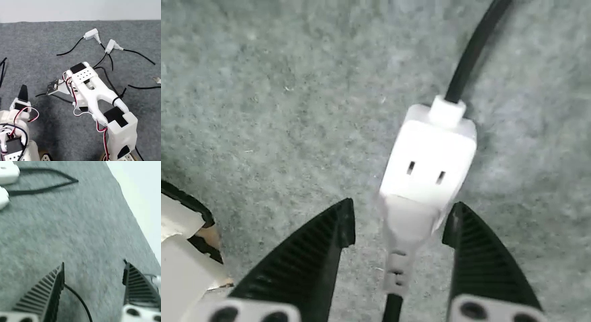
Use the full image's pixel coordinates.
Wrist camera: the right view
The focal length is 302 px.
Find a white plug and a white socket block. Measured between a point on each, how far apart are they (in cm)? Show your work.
White plug: pixel (404, 232), depth: about 11.5 cm
White socket block: pixel (431, 161), depth: about 11.1 cm
Offset across the image: about 2.8 cm
Depth offset = 11.5 - 11.1 = 0.4 cm
Total distance = sqrt(offset across the image^2 + depth offset^2) = sqrt(2.8^2 + 0.4^2) = 2.8 cm
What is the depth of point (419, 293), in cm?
19.2
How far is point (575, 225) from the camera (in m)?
0.133
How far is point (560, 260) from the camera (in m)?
0.147
